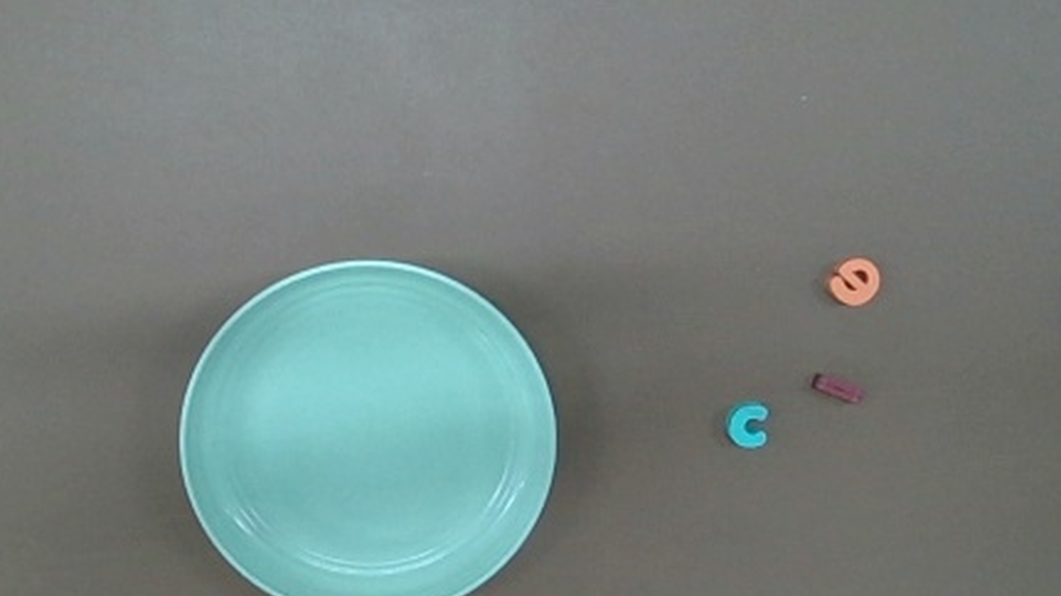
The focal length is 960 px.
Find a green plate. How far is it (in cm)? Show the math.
Position in the image: (368, 427)
Endpoints: (180, 440), (555, 440)
Size in the image = 555 - 180 = 375 px
Real size ~ 19.7 cm
Distance = focal length * real size / size in the image = 960 * 19.7 / 375 = 50.4 cm
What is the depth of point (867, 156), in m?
0.505
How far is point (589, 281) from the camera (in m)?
0.514
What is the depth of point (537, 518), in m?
0.539
